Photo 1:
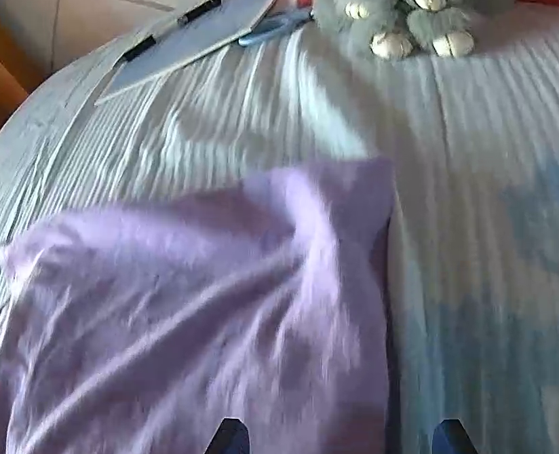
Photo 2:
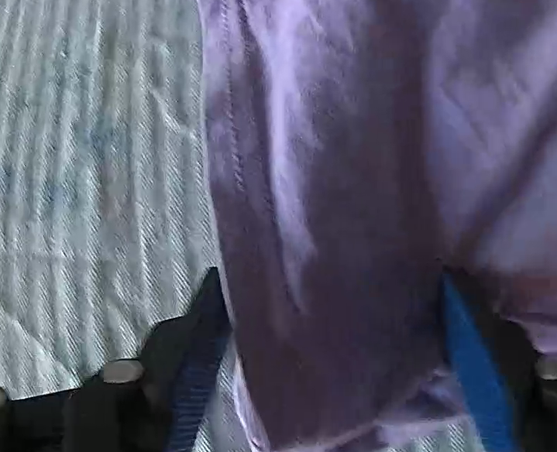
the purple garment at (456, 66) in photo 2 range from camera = 12.9 cm
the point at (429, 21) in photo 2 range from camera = 13.1 cm
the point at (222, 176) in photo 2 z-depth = 12.1 cm
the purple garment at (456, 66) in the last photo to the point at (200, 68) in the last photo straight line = 8.5 cm
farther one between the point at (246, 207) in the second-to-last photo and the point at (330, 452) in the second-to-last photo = the point at (246, 207) in the second-to-last photo
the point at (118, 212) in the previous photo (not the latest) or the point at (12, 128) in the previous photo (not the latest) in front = the point at (118, 212) in the previous photo (not the latest)
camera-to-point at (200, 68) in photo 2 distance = 15.6 cm
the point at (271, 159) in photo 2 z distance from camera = 12.1 cm
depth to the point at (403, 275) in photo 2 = 11.6 cm
